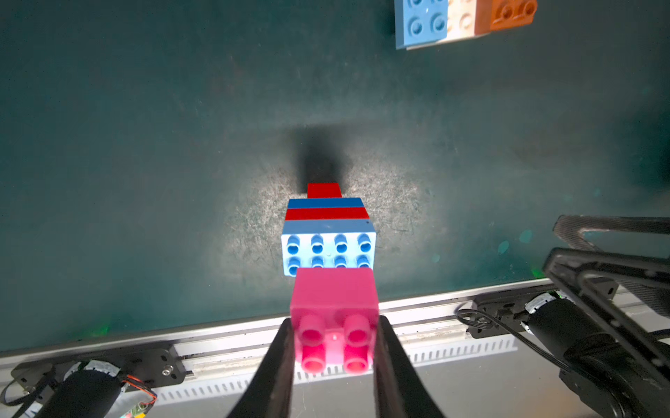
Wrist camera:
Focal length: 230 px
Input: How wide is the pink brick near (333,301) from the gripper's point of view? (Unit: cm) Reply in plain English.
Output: It's about 3.2 centimetres across.
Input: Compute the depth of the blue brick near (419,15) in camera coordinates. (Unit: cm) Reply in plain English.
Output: It's 16.4 centimetres away.
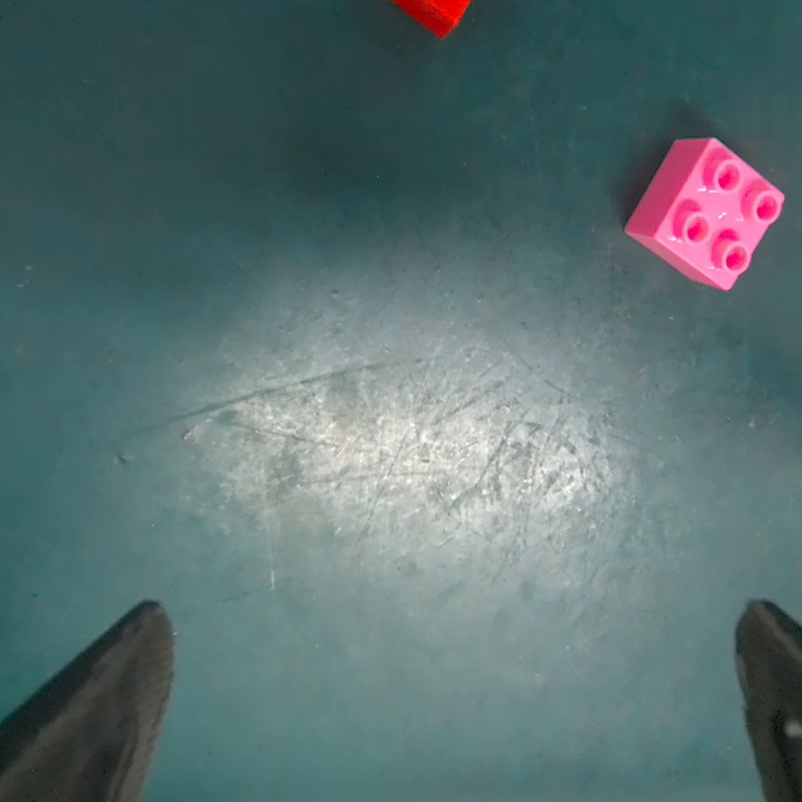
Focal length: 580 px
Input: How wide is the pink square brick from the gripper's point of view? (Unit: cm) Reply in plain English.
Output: It's about 3.5 centimetres across.
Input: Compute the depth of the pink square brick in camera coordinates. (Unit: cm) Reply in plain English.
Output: It's 16.7 centimetres away.
